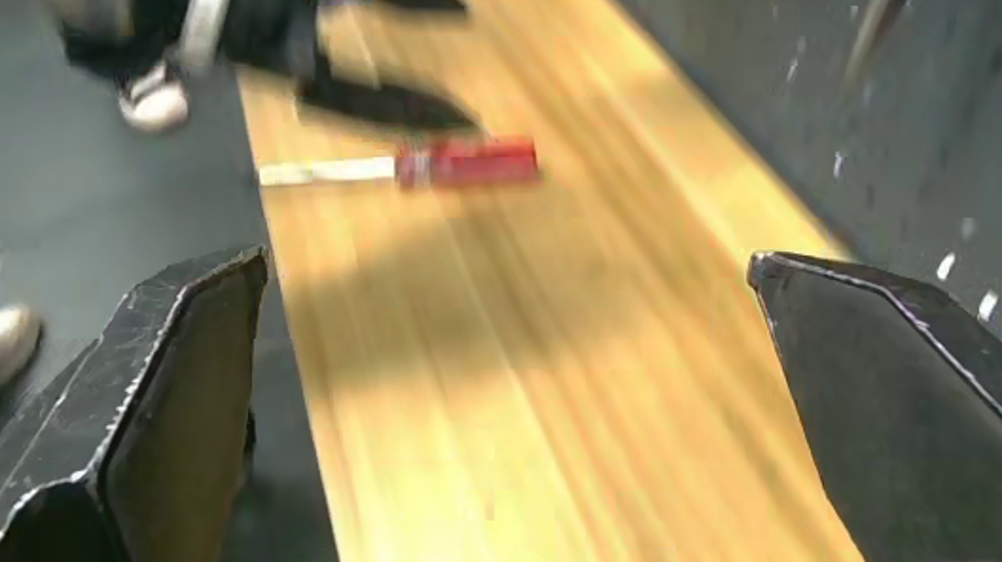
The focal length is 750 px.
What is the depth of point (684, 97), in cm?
48.1
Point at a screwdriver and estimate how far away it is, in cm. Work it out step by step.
Location: (449, 163)
Edge pixels: (258, 170), (536, 159)
Apparent size = √((536 − 258)² + (170 − 159)²) = 278 px
True size ≈ 16.9 cm
Depth = focal length × true size / apparent size = 750 × 16.9 / 278 = 45.6 cm
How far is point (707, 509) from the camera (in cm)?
29.7
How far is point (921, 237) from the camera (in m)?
0.332
